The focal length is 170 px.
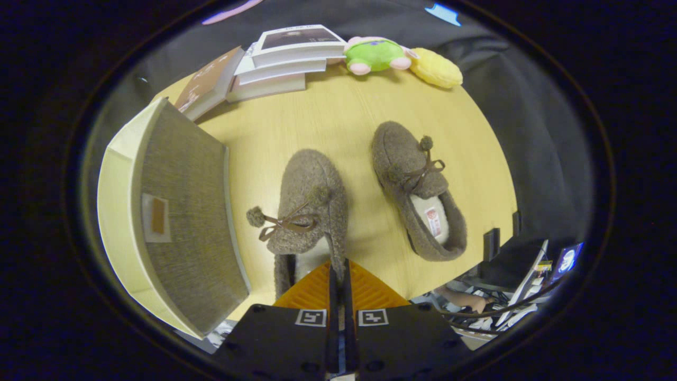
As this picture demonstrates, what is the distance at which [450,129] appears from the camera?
31.2 centimetres

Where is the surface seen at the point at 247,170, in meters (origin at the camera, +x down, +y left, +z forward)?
(-0.048, 0.146, 0.234)

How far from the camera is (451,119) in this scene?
12.64 inches

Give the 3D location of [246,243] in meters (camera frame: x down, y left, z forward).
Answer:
(0.075, 0.138, 0.214)

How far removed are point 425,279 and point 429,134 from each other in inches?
12.35

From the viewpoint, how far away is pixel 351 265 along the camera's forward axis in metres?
0.133

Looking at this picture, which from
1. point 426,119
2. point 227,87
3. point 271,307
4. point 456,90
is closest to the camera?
point 271,307

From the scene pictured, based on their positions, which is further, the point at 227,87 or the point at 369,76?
the point at 369,76

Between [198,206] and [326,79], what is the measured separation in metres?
0.359

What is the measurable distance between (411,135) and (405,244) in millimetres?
186

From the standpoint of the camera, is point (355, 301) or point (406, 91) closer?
point (355, 301)

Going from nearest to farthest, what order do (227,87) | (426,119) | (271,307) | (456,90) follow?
(271,307) < (227,87) < (426,119) < (456,90)

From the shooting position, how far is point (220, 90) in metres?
0.177

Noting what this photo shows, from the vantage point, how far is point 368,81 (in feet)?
1.004

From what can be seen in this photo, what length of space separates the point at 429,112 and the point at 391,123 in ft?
0.616

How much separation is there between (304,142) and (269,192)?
4.10 inches

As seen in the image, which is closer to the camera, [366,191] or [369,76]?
[366,191]

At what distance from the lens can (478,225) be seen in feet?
0.904

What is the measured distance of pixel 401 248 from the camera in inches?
9.56

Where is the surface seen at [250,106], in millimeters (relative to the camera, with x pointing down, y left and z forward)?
(-199, 176, 253)

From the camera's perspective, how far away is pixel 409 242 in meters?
0.246

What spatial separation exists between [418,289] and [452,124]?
1.340 ft

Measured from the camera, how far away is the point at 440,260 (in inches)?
7.15
